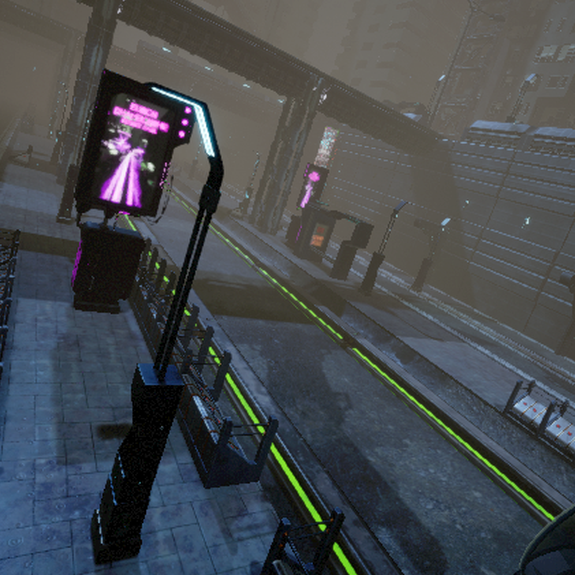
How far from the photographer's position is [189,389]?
8.70 meters

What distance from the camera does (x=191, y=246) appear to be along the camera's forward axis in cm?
513

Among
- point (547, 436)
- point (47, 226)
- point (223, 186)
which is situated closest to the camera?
point (547, 436)

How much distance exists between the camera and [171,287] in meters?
13.5

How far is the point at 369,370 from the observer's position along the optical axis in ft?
56.1

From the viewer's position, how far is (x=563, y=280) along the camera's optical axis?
76.7 feet

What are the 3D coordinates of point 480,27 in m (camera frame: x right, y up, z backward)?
(22.83, 30.74, -48.64)

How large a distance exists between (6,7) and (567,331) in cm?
6195

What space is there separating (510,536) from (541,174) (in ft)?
85.4

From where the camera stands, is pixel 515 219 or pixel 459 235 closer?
pixel 515 219

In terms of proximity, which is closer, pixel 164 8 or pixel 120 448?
pixel 120 448

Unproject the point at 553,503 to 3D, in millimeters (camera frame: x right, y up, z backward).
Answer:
(6813, -5473, -10956)

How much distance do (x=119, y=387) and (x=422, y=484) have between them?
306 inches

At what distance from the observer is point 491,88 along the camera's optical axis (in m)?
48.6

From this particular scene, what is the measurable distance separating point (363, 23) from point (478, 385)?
246 ft

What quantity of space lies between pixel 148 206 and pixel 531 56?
2009 inches

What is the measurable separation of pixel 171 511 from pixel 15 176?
24.0 m

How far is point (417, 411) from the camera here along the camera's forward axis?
1491cm

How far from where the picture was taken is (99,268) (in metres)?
11.8

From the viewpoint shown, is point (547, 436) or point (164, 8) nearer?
point (547, 436)

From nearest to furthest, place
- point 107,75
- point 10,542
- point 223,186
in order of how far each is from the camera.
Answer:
1. point 10,542
2. point 107,75
3. point 223,186

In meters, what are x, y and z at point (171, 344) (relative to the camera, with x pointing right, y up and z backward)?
(-1.32, -0.65, -5.21)

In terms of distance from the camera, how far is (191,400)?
850 centimetres
